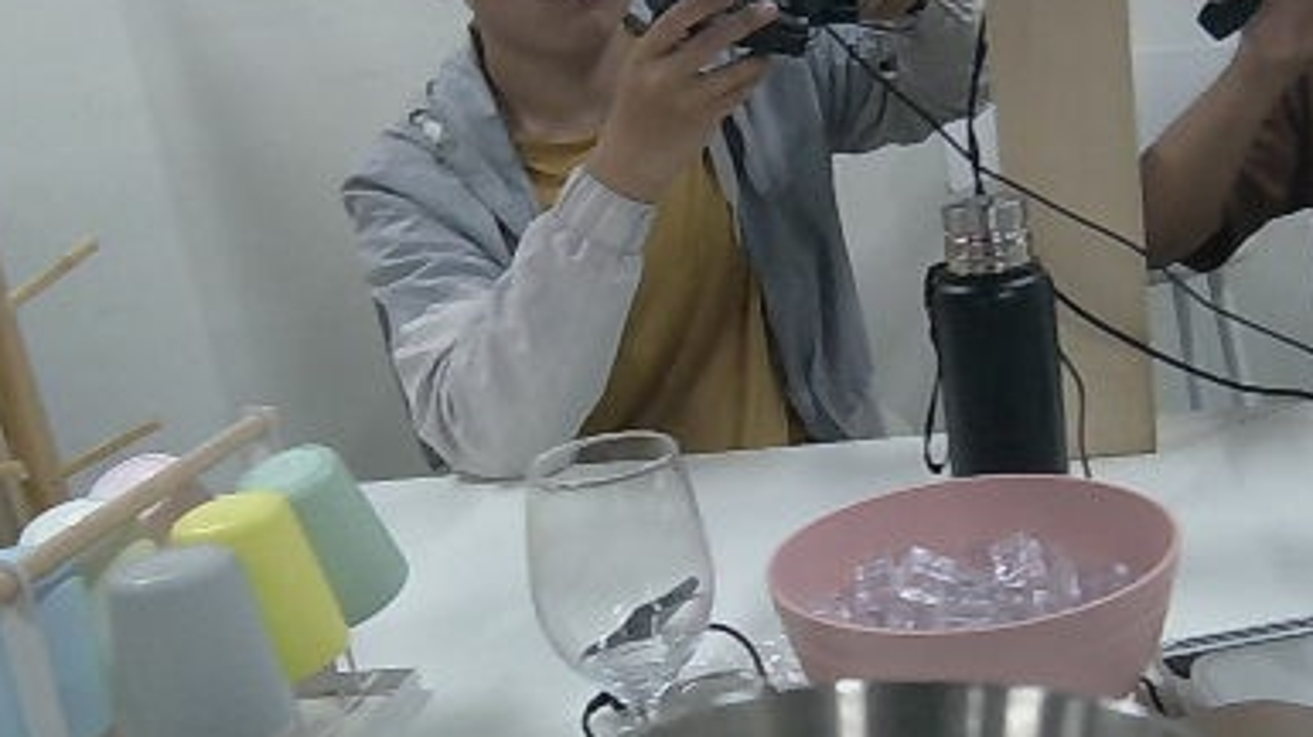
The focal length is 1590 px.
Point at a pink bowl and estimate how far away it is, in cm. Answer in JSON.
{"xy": [1096, 646], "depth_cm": 67.8}
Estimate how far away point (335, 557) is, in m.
0.810
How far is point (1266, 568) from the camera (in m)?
0.919
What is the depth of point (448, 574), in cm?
111.0
